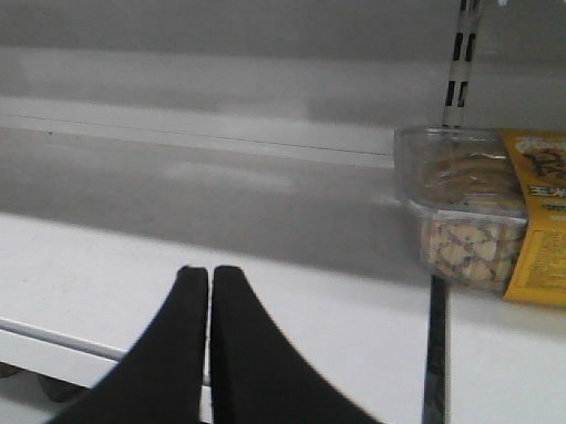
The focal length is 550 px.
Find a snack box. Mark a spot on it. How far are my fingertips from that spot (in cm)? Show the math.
Where the fingertips would meet: pixel (211, 306), depth ≈ 12.0 cm
Snack box: pixel (479, 214), depth ≈ 39.4 cm
Forward = object depth - fingertip depth = 39.4 - 12.0 = 27.4 cm
Right of the fingertips ≈ 19.1 cm
Down from the fingertips ≈ 0.1 cm
Total distance = sqrt(forward^2 + right^2 + down^2) = sqrt(27.4^2 + 19.1^2 + 0.1^2) = 33.4 cm
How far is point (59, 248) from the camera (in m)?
0.549
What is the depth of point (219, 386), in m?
0.092
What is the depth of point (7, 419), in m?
0.713
